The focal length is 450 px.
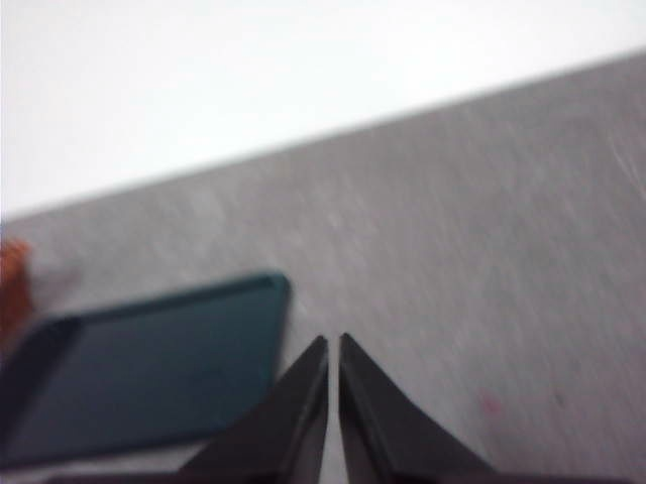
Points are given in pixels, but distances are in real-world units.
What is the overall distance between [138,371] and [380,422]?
12.99 inches

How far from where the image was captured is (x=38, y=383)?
38.2cm

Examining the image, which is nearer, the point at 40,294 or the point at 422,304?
the point at 422,304

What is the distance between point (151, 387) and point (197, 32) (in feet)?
1.655

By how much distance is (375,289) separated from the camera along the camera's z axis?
0.367m

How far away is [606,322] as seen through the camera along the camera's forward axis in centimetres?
28.0

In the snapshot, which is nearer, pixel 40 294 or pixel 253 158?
pixel 40 294

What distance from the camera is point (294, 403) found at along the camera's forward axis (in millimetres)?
85

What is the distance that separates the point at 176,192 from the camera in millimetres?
694

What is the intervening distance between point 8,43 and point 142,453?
0.658 meters

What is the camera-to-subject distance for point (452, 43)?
0.633 meters

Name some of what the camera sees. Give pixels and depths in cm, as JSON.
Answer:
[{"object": "dark tray", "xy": [142, 373], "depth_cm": 35.5}]

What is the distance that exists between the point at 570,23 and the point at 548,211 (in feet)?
1.224

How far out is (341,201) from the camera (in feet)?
1.694

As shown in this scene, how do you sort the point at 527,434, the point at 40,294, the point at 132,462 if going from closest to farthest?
1. the point at 527,434
2. the point at 132,462
3. the point at 40,294

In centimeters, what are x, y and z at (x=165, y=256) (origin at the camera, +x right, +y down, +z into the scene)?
(-18.9, 1.8, 52.0)

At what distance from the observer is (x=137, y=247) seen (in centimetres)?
56.2

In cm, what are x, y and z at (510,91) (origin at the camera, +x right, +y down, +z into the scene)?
(25.7, -21.5, 65.6)
